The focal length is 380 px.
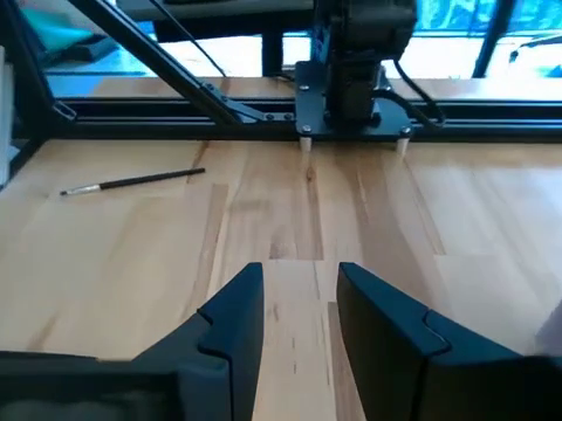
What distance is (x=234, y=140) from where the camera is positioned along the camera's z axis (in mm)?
437

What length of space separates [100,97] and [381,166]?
0.35 metres

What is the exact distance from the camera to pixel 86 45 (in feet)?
9.08

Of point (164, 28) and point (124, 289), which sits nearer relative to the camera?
point (124, 289)

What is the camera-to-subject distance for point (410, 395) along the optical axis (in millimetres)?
64

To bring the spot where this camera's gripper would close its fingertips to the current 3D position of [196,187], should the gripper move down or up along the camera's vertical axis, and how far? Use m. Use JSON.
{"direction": "up", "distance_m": 0.041}

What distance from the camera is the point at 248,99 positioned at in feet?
1.56

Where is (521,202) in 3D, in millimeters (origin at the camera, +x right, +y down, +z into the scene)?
(224, -7, 359)

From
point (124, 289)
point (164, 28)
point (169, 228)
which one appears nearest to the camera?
point (124, 289)

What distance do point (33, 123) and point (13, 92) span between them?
1.75 inches

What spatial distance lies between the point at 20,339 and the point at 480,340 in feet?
0.94

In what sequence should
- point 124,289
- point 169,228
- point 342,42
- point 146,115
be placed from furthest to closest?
point 146,115
point 342,42
point 169,228
point 124,289

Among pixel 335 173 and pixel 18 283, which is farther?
pixel 335 173

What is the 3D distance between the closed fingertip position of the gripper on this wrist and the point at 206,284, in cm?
19.0

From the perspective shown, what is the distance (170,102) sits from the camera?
1.519ft

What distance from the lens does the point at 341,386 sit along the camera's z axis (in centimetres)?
22.9

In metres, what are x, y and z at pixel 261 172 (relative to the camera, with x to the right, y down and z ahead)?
(-0.020, -0.039, 0.391)

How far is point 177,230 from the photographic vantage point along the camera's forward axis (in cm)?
32.7

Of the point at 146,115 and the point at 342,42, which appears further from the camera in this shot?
the point at 146,115

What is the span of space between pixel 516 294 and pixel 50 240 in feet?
1.22

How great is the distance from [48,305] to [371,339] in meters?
0.27

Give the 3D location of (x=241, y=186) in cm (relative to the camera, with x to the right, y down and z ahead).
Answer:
(-3.9, -2.4, 37.4)

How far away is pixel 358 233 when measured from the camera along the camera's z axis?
1.075 ft

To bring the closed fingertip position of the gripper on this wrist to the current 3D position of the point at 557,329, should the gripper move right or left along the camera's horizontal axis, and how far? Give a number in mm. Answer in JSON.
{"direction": "right", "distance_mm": 154}

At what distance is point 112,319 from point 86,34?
10.389ft

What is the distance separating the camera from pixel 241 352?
0.07 metres

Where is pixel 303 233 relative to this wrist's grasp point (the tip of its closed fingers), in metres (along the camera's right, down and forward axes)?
(0.012, 0.001, 0.217)
